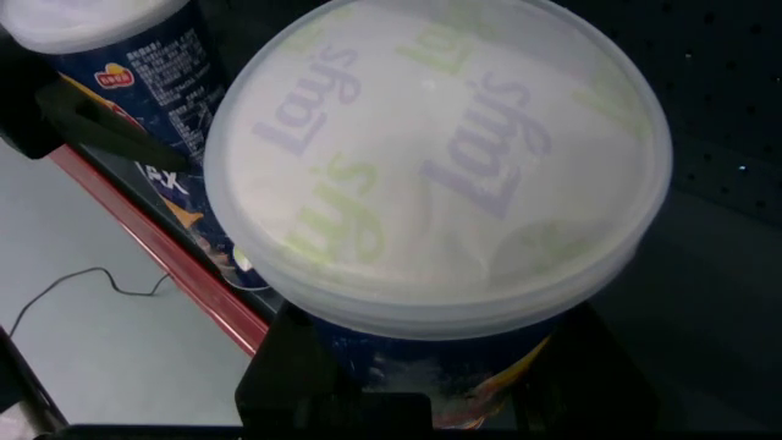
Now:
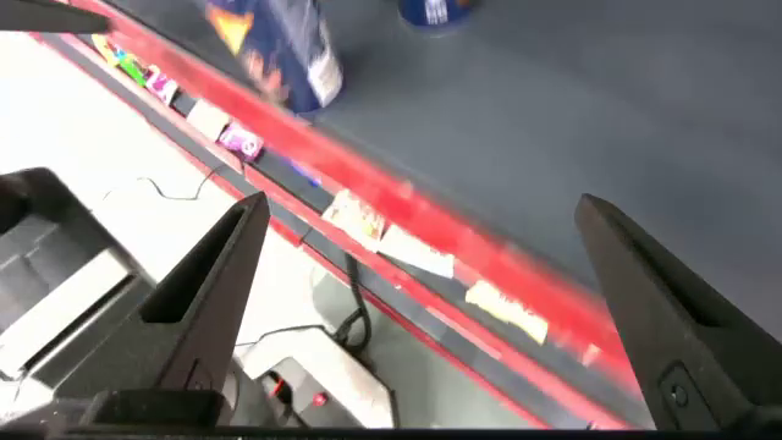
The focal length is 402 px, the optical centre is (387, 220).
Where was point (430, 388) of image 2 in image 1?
out of view
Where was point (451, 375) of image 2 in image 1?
out of view
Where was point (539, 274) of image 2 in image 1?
out of view
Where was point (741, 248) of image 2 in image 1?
out of view
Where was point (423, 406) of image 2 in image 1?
out of view
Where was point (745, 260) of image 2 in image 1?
out of view
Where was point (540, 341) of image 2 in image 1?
out of view
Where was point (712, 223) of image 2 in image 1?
out of view
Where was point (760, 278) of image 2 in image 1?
out of view
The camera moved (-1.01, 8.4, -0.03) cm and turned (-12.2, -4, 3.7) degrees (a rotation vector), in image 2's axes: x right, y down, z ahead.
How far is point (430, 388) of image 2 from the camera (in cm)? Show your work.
Same point in image 1: out of view, so can't triangulate
Depth ~ 106.6 cm
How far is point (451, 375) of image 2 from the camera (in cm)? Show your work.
Same point in image 1: out of view, so can't triangulate
Depth ~ 105.9 cm
